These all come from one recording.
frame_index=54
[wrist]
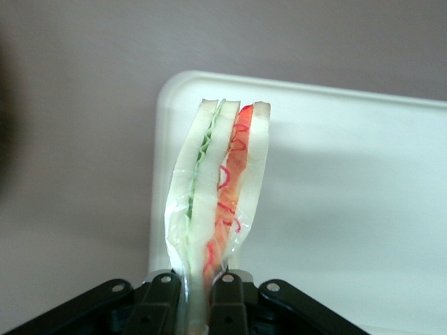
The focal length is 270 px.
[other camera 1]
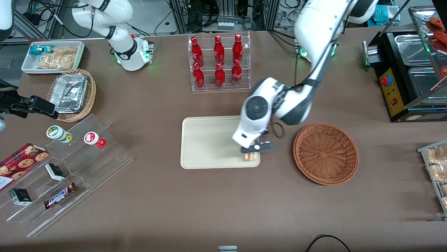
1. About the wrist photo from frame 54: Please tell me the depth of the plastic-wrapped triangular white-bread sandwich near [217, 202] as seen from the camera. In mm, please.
130 millimeters.
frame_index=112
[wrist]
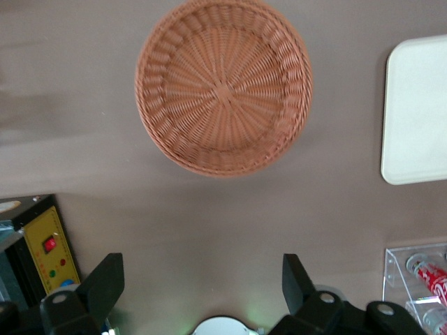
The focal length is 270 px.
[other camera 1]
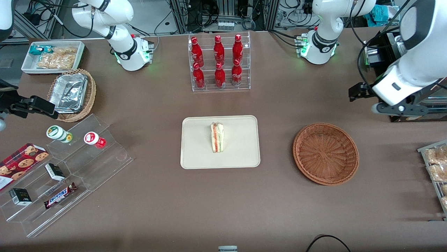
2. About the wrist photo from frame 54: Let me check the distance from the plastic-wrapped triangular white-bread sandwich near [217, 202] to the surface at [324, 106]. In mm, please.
168 millimeters.
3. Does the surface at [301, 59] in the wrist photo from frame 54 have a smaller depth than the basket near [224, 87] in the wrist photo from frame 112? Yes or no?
Yes.
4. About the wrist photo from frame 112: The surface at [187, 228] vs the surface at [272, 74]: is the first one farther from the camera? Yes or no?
Yes.
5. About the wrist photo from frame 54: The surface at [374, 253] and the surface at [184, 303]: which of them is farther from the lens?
The surface at [374, 253].
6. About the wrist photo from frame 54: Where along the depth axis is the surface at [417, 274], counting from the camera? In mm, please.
286 millimeters.
